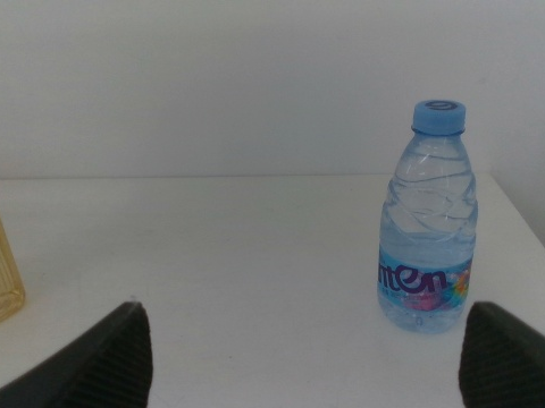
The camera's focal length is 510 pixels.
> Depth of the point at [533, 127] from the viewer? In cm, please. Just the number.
59.5
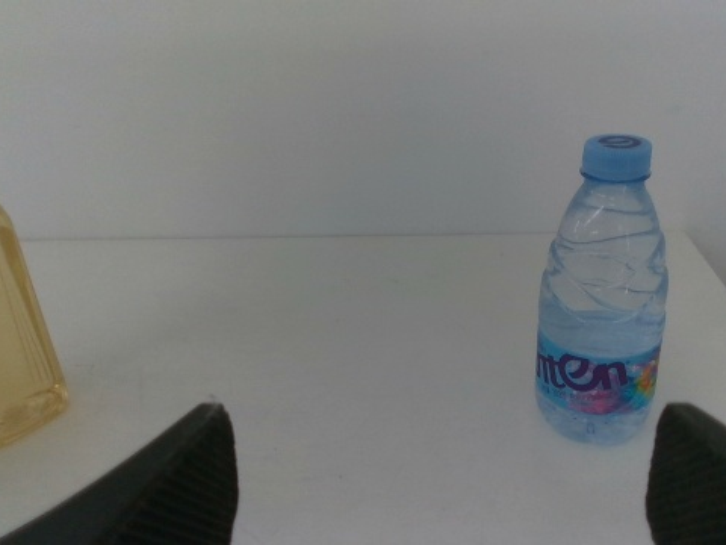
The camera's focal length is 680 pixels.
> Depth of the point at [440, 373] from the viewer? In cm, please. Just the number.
44.5
